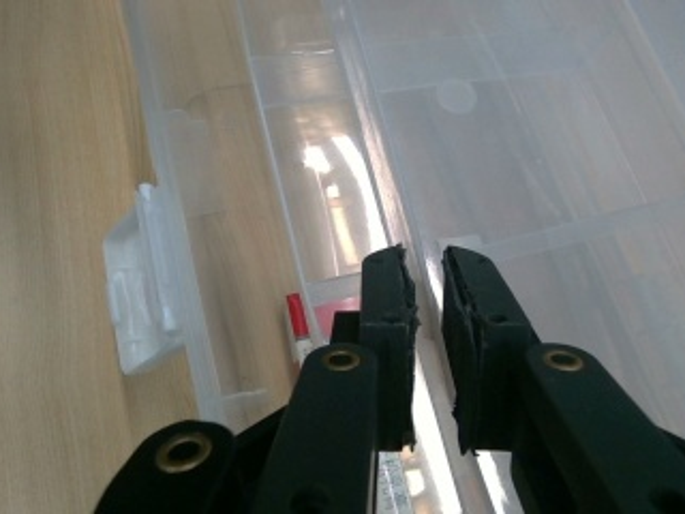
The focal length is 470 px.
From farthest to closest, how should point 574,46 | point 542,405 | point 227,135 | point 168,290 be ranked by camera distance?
point 227,135
point 574,46
point 168,290
point 542,405

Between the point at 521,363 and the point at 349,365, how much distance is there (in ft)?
0.086

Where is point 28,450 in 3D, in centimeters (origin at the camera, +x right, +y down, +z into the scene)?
(-15.5, 9.6, 24.3)

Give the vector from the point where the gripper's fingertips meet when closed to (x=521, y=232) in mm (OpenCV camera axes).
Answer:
(54, -16, 73)

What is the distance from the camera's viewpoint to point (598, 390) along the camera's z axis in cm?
6.0

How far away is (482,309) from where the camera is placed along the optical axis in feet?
0.254

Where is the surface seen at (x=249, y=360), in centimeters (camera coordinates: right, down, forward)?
(-5.2, 5.9, 26.8)

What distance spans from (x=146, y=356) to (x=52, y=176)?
0.153 meters

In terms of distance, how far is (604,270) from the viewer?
0.183m

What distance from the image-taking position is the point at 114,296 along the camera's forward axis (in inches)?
8.76

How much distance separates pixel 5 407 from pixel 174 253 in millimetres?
143

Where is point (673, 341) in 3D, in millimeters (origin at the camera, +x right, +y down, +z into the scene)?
(133, 34, 176)

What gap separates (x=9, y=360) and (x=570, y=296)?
0.278 metres

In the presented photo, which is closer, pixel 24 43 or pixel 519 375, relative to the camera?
pixel 519 375

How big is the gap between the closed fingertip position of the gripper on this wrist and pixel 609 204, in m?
0.127

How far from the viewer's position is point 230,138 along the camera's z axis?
316 mm

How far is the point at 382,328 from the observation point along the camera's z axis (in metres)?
0.077

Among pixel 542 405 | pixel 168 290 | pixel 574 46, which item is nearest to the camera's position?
pixel 542 405

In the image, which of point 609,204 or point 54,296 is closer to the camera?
point 609,204

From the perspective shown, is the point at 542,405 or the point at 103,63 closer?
the point at 542,405

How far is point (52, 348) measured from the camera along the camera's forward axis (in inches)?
10.26

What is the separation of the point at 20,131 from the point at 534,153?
30.0 centimetres

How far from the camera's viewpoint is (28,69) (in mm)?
316

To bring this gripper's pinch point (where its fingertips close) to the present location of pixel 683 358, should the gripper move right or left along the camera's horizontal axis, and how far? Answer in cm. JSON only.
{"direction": "right", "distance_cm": 11.8}

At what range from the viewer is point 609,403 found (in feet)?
0.188

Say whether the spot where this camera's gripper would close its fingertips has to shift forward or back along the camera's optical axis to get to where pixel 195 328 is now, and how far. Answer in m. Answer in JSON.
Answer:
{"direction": "forward", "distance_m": 0.069}

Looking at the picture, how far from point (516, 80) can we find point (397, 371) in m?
0.173
